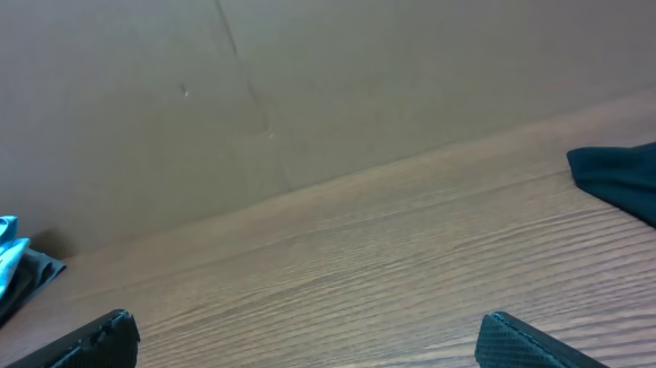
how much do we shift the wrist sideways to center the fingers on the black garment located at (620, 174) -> Right by 12.3 inches.
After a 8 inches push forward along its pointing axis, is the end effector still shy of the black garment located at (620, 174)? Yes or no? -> Yes.
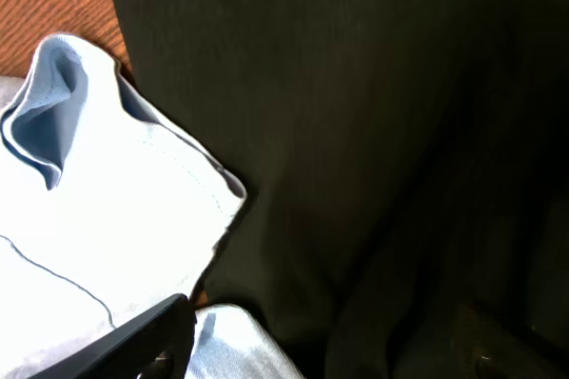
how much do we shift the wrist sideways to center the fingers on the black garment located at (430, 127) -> Right by 1.4 inches.
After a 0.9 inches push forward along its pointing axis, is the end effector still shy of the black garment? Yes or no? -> Yes.
